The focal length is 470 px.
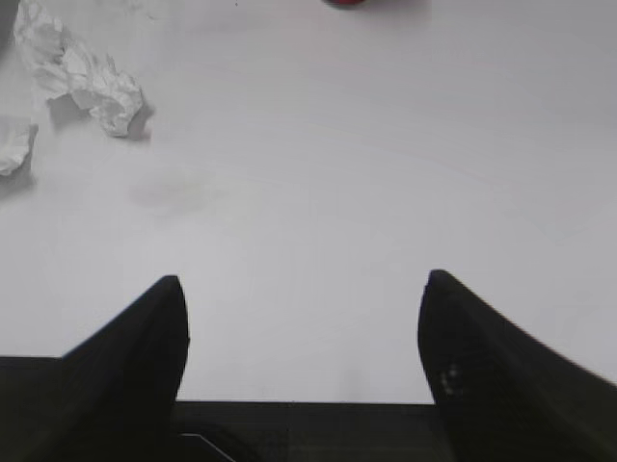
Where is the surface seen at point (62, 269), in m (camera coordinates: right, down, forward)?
(-0.165, 0.037, 0.317)

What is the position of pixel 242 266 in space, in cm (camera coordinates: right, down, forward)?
(-4.6, 3.6, 32.1)

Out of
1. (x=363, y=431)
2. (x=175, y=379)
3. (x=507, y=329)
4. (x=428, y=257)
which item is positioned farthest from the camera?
(x=428, y=257)

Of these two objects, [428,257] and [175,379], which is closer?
[175,379]

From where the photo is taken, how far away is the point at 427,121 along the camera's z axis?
36.3cm

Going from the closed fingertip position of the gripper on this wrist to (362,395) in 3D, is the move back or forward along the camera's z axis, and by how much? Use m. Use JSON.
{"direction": "forward", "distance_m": 0.172}

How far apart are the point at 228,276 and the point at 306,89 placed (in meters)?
0.158

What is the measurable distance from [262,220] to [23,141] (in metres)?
0.181

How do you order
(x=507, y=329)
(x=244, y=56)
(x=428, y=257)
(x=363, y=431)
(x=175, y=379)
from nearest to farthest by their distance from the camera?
(x=507, y=329) → (x=175, y=379) → (x=363, y=431) → (x=428, y=257) → (x=244, y=56)

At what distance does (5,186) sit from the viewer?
0.335 meters

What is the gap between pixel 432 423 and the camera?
29.1 cm

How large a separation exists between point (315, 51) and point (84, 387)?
0.349 m

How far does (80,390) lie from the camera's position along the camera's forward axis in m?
0.072

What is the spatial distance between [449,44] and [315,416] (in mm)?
299

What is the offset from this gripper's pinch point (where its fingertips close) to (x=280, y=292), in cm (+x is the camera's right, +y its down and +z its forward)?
(-1.9, 2.7, 19.4)

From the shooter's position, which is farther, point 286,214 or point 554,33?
point 554,33

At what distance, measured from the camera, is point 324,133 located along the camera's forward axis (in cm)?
35.7

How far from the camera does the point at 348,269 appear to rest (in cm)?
32.2

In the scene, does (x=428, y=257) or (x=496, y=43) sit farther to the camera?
(x=496, y=43)

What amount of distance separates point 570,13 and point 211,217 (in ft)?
1.120

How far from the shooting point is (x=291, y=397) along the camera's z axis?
0.957ft

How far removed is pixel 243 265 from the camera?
0.321m

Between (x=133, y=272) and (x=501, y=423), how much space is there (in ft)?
0.924

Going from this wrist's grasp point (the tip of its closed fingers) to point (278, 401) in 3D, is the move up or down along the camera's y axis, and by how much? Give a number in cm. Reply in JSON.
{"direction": "down", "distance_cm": 9.1}

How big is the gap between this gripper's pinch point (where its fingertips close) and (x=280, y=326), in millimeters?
193

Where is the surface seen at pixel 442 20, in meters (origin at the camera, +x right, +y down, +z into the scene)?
(0.110, -0.160, 0.395)

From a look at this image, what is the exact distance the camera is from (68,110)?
356 mm
